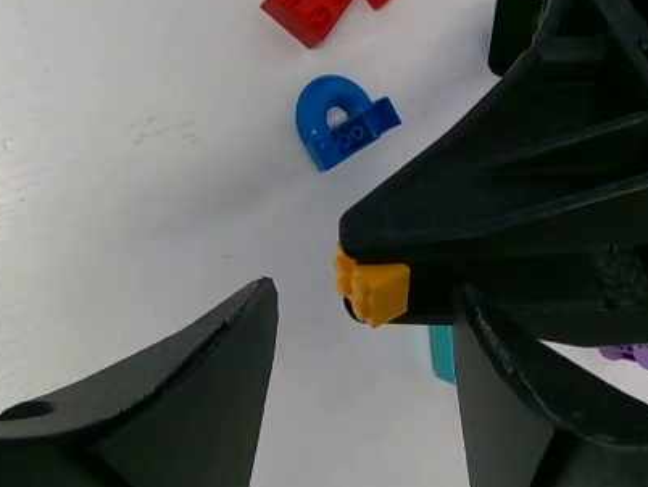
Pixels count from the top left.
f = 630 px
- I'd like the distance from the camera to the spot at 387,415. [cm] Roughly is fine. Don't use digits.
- thirty-four centimetres
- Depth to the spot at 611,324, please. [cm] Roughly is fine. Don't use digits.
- sixteen centimetres
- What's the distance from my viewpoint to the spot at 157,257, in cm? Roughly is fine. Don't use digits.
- twenty-nine centimetres
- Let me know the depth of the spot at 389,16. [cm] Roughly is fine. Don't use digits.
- thirty-three centimetres
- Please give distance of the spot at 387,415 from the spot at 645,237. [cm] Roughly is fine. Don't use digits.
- twenty-three centimetres
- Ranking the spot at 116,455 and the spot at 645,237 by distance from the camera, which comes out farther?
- the spot at 645,237
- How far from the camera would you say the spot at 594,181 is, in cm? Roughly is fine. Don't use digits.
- fourteen centimetres
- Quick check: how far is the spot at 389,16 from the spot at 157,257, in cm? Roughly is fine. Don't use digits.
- seventeen centimetres
